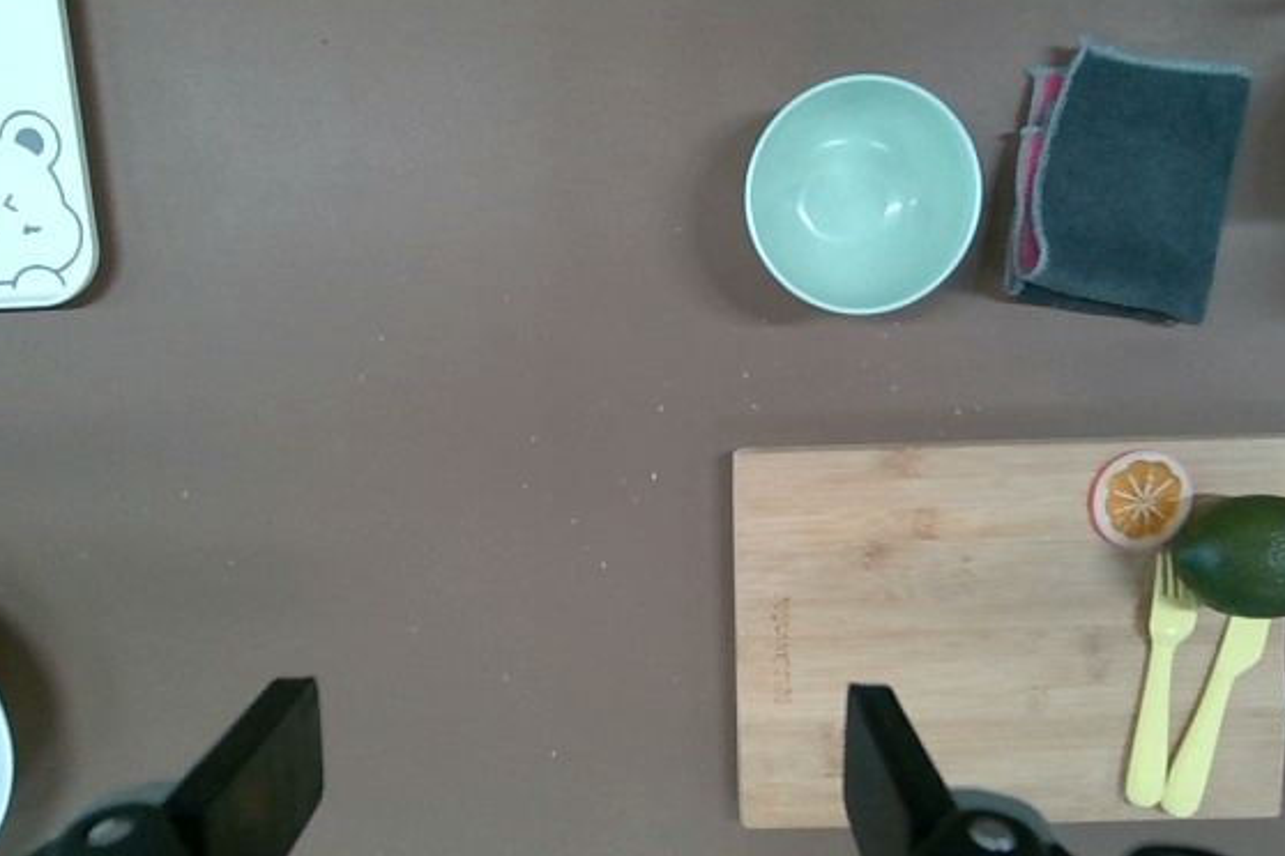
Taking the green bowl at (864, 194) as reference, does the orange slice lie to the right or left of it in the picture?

right

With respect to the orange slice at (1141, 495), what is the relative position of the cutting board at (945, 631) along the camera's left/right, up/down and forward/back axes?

10.6 cm left, then 8.3 cm down, then 2.0 cm forward

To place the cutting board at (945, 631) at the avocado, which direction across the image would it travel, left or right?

right

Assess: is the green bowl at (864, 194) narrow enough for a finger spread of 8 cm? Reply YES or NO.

NO

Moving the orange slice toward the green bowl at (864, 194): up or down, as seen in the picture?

up

